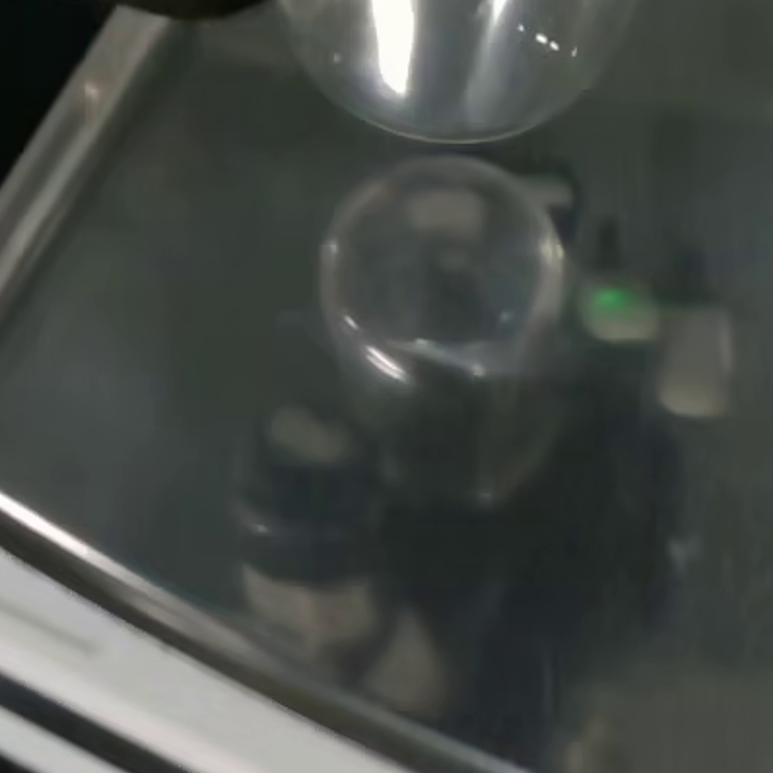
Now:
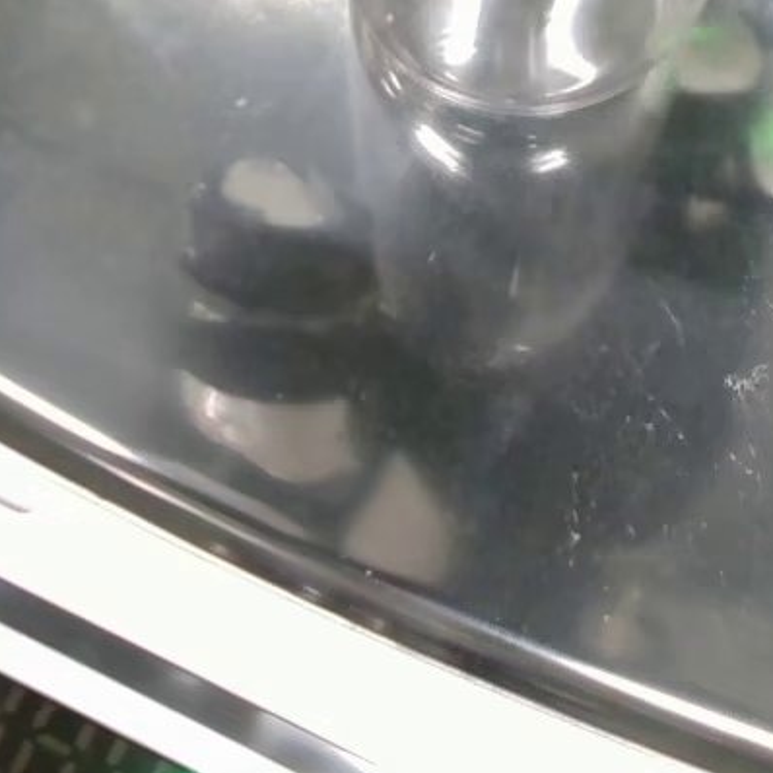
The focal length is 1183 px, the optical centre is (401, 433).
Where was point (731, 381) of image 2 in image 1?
[673, 550]
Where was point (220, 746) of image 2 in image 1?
out of view
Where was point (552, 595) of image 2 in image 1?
[531, 725]
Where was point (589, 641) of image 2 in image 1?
[560, 763]
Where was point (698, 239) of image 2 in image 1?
[646, 431]
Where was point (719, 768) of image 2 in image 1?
out of view
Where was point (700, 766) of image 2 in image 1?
out of view
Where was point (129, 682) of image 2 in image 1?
out of view
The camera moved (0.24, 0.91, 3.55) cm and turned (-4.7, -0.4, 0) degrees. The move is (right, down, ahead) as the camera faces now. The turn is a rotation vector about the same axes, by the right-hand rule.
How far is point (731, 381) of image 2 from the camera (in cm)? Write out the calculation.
Same point in image 1: (673, 550)
Lens distortion: small
With the camera's turn undone = (673, 550) rotated by (4.7, 0.4, 0) degrees = (680, 453)
Disparity in y = 453 - 381 = 72 px
Pixels from centre = 453 - 433 = 20 px
Depth = (focal length * move down - pixels from centre * move ahead) / disparity = (1183 * 0.91 - 20 * 3.55) / 72 = (1076.53 - 71) / 72 = 1005.53 / 72 = 14.0 cm
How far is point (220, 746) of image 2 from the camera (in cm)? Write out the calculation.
Same point in image 1: out of view, so can't triangulate
Estimated depth ~ 16.0 cm
